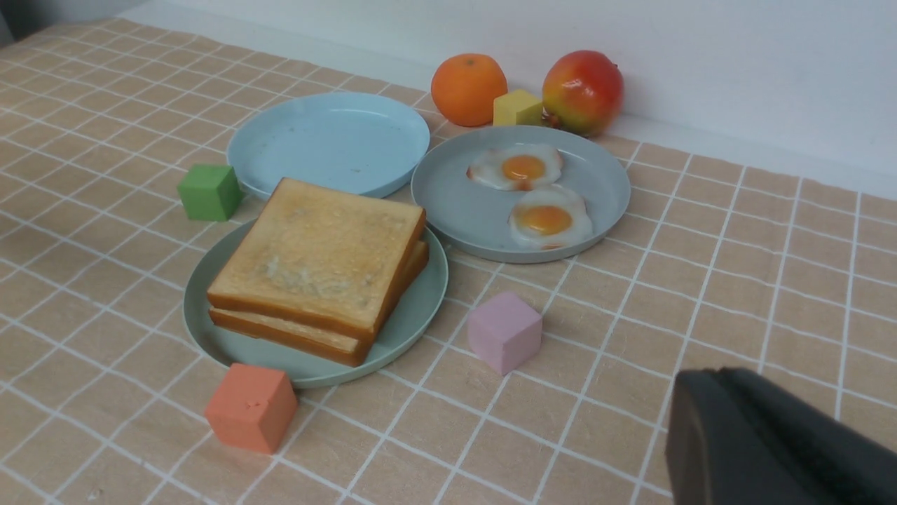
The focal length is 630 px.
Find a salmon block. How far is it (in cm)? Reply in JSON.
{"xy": [250, 409], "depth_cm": 36.1}
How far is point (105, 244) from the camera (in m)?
0.52
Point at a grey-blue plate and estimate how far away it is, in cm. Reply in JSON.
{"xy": [468, 207], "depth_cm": 54.5}
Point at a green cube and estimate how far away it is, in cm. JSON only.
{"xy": [210, 191], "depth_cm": 52.1}
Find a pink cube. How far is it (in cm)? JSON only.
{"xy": [502, 321], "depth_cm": 40.5}
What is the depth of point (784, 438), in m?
0.08
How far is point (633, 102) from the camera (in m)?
0.66
